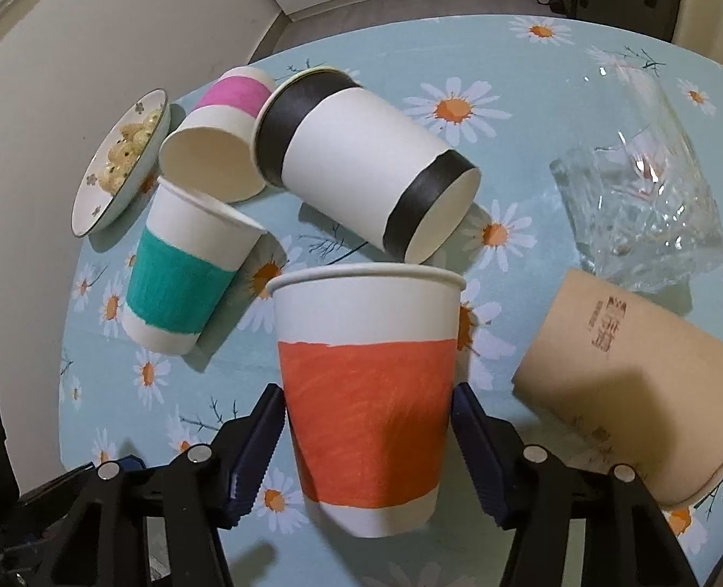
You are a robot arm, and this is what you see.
Query: The daisy tablecloth at pixel (423, 570) — depth?
Result: 12.0 cm
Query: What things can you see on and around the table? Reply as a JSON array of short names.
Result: ["cups", "bowl with food in it", "clear crinkled plastic item", "flower-patterned tablecloth", "gripper fingers"]
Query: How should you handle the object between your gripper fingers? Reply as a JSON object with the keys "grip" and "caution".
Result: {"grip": "close gently on both sides", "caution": "do not squeeze hard, as the thin walls could crush"}
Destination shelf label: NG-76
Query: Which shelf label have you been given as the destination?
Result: NG-76
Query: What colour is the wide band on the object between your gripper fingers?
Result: Orange
